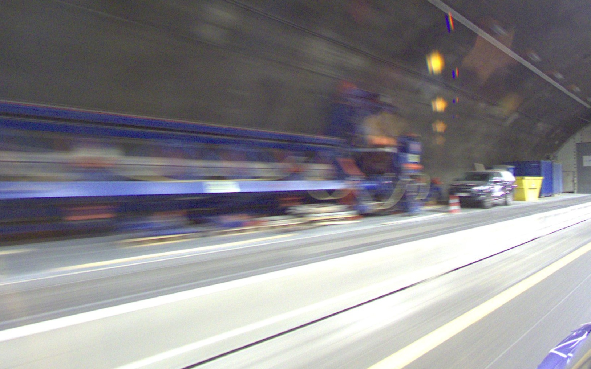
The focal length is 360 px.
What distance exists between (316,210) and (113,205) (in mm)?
5658

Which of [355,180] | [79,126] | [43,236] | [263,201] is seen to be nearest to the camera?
[79,126]

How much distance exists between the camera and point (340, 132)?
14.2 m

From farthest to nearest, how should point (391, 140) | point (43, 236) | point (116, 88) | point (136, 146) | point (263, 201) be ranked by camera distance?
point (391, 140), point (263, 201), point (136, 146), point (116, 88), point (43, 236)

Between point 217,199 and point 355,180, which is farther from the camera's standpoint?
point 355,180

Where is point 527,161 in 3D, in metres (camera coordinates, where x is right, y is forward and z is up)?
(17.43, 28.30, 1.69)

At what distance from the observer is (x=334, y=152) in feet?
40.5

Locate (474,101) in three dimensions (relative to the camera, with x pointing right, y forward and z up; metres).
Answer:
(10.04, 20.86, 4.54)

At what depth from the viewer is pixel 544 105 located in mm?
26739

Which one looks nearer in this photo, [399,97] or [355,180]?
[355,180]

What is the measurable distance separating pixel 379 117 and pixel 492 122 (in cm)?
1430

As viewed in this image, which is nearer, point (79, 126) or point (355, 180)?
point (79, 126)

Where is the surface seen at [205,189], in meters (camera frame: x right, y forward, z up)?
(-2.15, 8.45, -0.12)

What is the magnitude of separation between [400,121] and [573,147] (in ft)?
100.0

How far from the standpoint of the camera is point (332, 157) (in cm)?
1233

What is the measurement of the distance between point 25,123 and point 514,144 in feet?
107

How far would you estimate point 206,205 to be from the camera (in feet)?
32.7

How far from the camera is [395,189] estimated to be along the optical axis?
15272 millimetres

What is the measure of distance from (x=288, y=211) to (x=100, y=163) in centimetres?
662

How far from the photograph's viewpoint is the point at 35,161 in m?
6.49

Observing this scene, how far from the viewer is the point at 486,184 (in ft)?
57.3

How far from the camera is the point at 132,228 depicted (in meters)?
7.57

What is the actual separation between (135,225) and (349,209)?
775 cm
